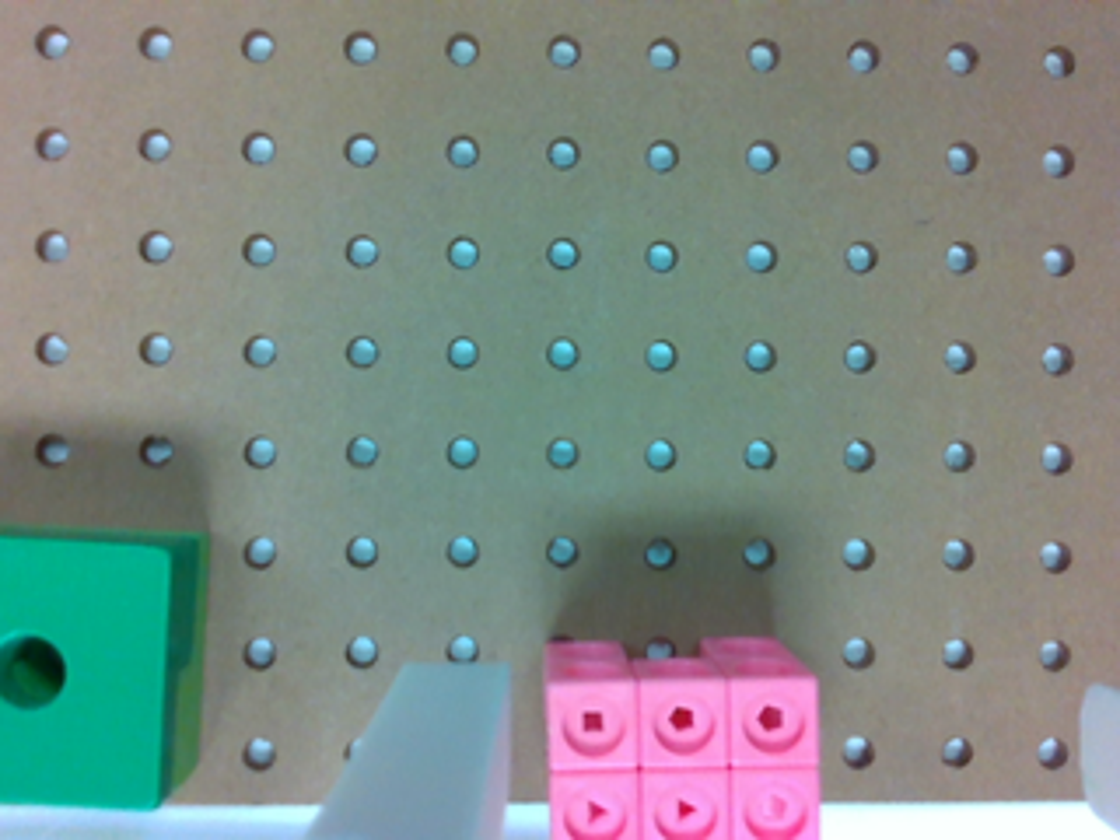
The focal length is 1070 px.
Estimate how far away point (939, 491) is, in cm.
27.5
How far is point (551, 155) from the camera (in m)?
0.271
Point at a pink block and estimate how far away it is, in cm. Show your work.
Location: (684, 691)
Edge pixels: (679, 659), (679, 768)
Size in pixels = 768 - 659 = 109 px
Actual size ≈ 2.4 cm
Depth = focal length * actual size / size in pixels = 1070 * 2.4 / 109 = 23.6 cm
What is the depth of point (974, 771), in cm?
27.7
